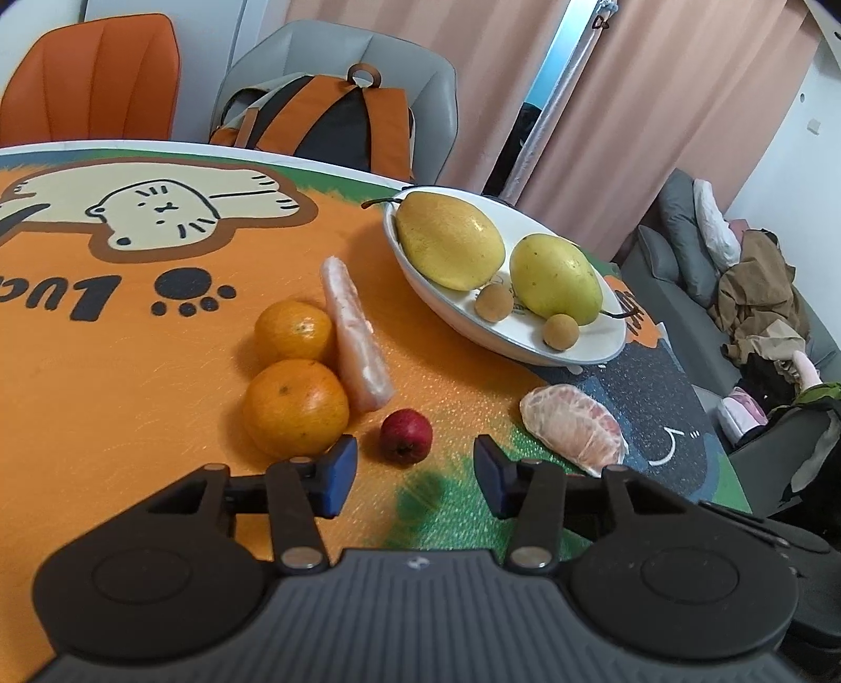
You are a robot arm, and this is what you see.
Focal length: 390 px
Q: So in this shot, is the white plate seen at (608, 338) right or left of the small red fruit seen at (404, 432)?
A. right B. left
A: A
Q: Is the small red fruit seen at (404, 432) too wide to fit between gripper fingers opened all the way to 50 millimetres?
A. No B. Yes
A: A
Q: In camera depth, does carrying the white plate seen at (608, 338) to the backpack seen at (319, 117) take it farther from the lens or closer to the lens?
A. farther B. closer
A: A
